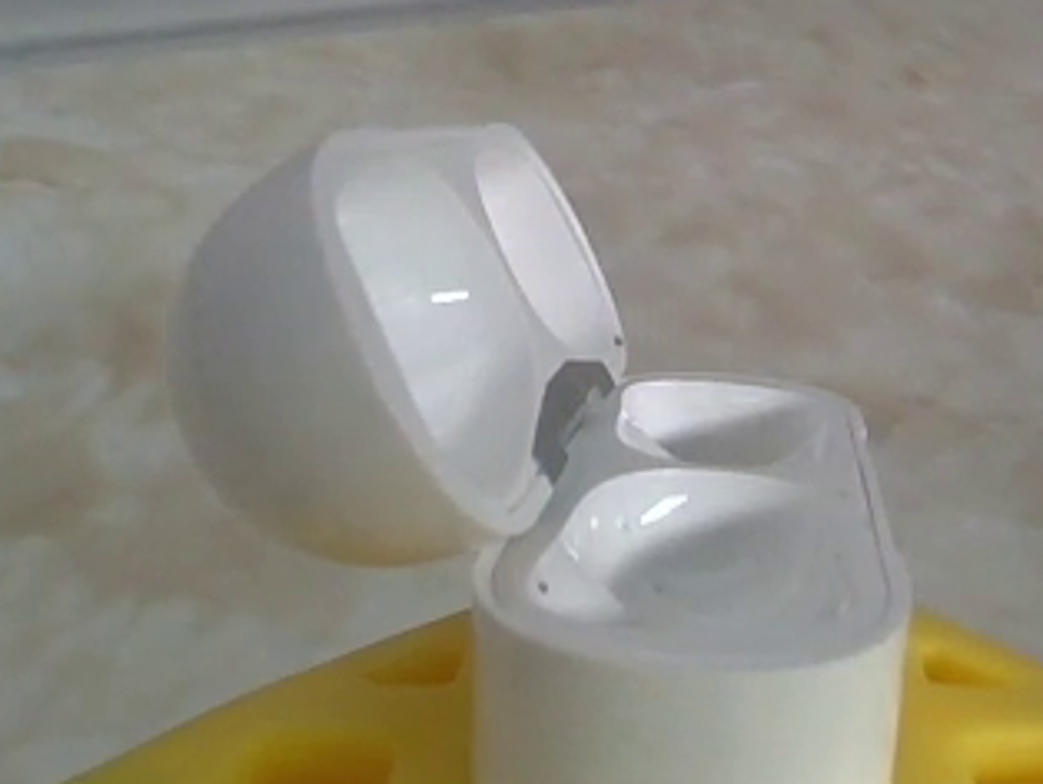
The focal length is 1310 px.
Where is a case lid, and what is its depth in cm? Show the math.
Location: (396, 330)
Edges: (311, 150), (471, 548)
Size in the image = sqrt((471 - 311)^2 + (548 - 150)^2) = 429 px
Real size ≈ 2.3 cm
Distance = focal length * real size / size in the image = 1310 * 2.3 / 429 = 7.0 cm
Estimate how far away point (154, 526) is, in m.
0.367
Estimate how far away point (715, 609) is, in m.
0.066
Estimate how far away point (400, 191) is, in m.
0.078
